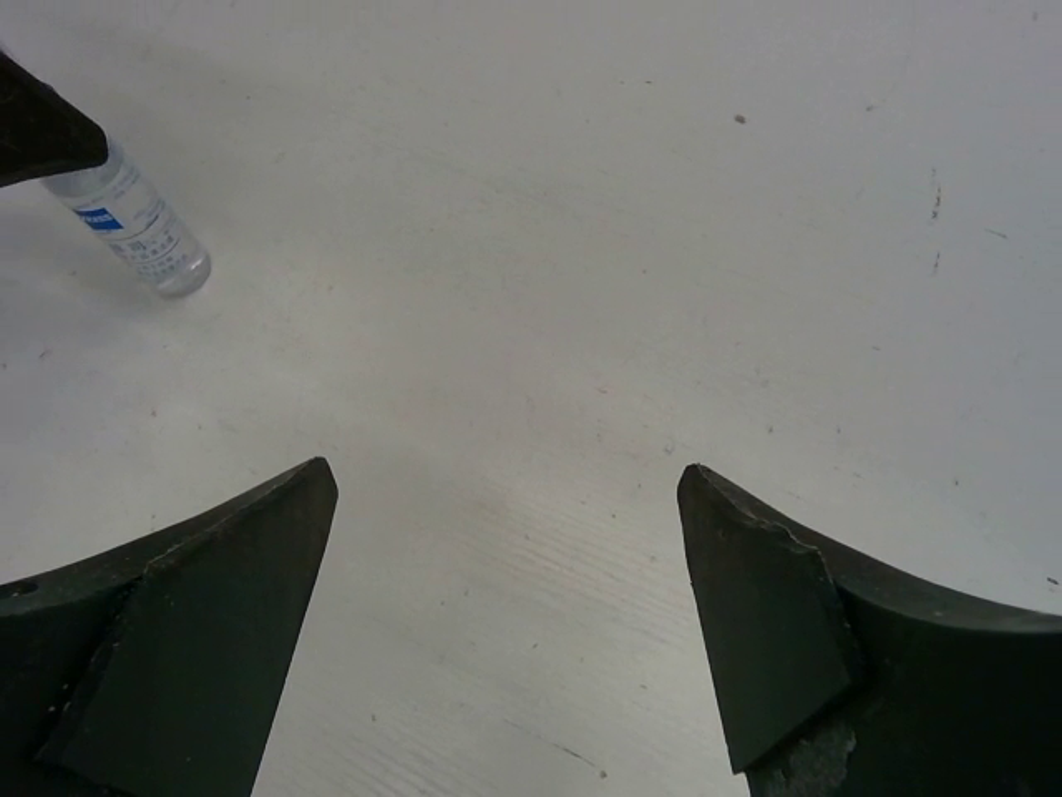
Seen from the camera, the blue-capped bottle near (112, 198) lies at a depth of 25.7 centimeters.
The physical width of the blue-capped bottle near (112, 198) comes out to 3.0 centimeters.
